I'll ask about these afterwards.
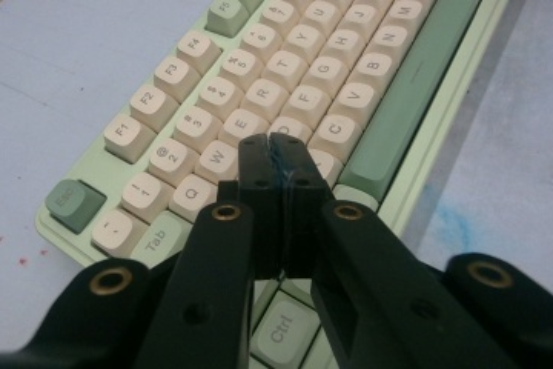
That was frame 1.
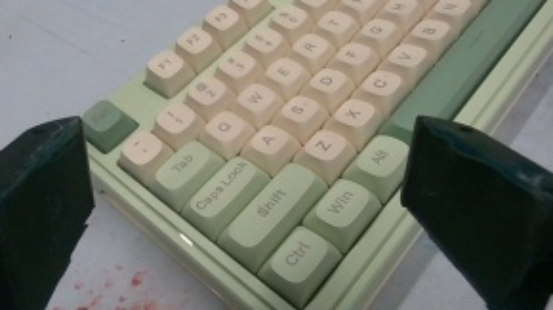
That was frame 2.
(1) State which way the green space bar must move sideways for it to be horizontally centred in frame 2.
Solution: Left.
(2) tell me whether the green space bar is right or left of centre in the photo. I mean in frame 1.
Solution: Right.
